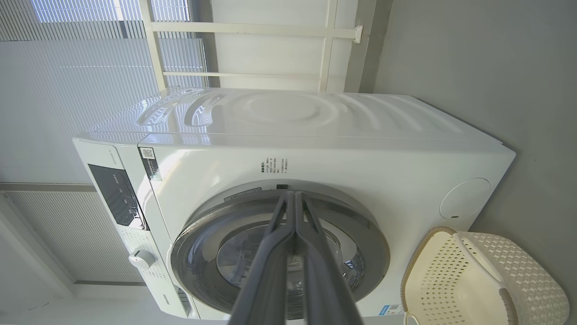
Of the point at (462, 23) and the point at (261, 15), which one is farther from the camera? Answer in a sentence.
Answer: Depth comparison of the point at (261, 15) and the point at (462, 23): the farther is the point at (261, 15).
Please report the distance between the lens and the point at (164, 197). A rough figure will do. Answer in a sentence.
Answer: The distance from the camera to the point at (164, 197) is 39 centimeters.
What's the range from the camera to the point at (441, 260)? A rough figure will do. Answer in a sentence.
Answer: The distance from the camera to the point at (441, 260) comes out to 48 centimeters.
distance camera the point at (156, 120)
A rough figure will do. Answer in a sentence.
Answer: The point at (156, 120) sits 43 centimeters from the camera.
How far away from the viewer does the point at (407, 171) sit? A rough figure will do. Answer in a sentence.
Answer: The point at (407, 171) appears at a camera distance of 38 centimeters.
Estimate the distance between the camera and the point at (494, 220). A rough figure will do. Answer in a sentence.
Answer: From the look of it, the point at (494, 220) is 42 centimeters from the camera.
